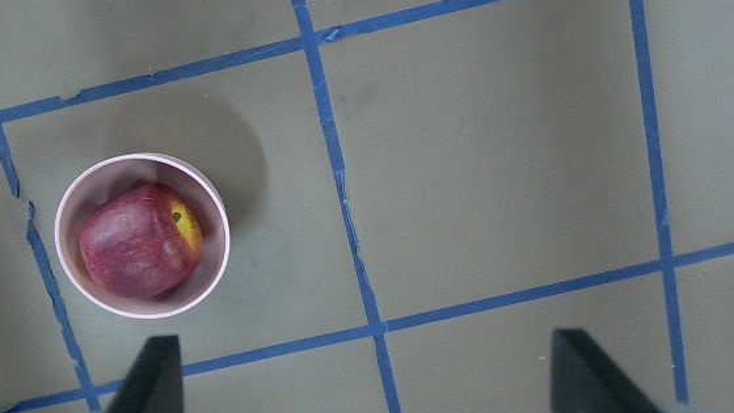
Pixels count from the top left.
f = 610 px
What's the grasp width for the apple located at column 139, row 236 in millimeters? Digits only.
80

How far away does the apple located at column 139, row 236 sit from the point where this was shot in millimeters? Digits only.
416

